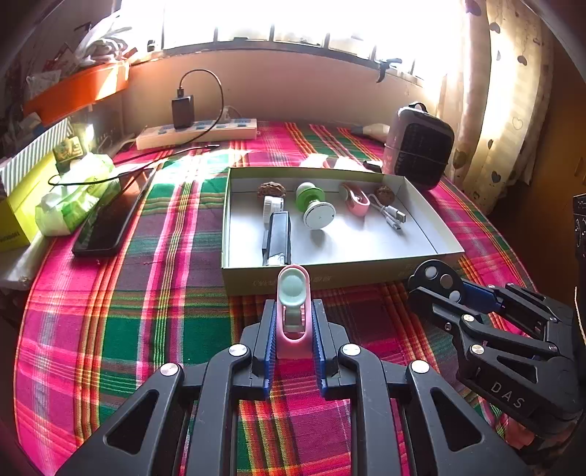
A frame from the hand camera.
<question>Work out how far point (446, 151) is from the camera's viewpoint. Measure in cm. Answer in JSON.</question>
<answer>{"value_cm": 27.9}</answer>
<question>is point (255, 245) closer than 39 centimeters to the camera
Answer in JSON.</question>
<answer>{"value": true}</answer>
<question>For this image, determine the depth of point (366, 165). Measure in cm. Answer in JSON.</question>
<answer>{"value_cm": 36.7}</answer>
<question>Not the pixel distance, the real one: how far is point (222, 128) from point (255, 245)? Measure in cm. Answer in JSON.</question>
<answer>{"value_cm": 29.4}</answer>
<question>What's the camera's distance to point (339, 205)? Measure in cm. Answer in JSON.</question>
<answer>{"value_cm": 27.0}</answer>
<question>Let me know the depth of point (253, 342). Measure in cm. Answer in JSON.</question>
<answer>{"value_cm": 8.4}</answer>
